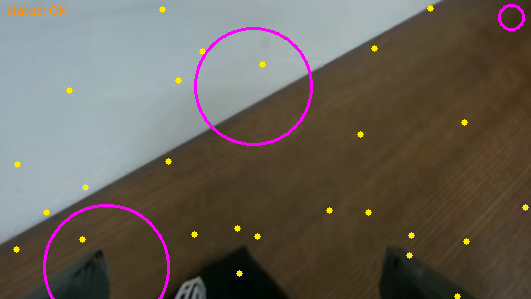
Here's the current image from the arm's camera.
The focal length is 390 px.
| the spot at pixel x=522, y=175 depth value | 25.8 cm |
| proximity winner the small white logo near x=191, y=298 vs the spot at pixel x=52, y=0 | the spot at pixel x=52, y=0 |
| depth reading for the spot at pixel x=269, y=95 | 27.7 cm |
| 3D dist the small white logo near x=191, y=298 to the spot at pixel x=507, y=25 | 35.6 cm |
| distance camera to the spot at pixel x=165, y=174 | 22.9 cm |
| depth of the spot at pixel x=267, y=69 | 25.8 cm |
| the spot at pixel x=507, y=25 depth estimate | 35.7 cm |
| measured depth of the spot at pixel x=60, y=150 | 18.6 cm |
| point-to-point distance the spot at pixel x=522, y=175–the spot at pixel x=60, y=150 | 27.5 cm |
